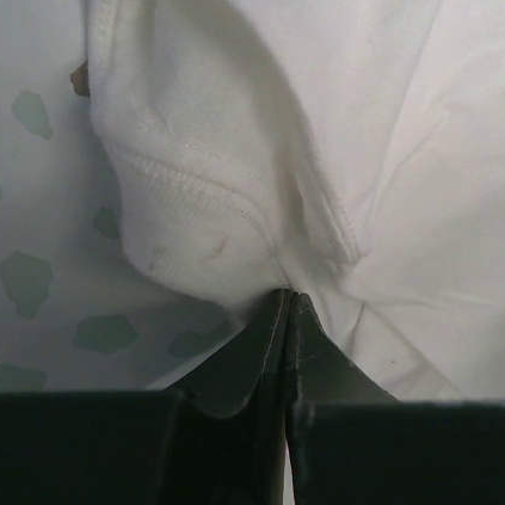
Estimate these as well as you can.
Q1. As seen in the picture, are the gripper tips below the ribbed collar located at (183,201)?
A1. yes

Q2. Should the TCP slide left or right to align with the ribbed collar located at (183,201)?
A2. left

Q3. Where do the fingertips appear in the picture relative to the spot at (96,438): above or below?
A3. above

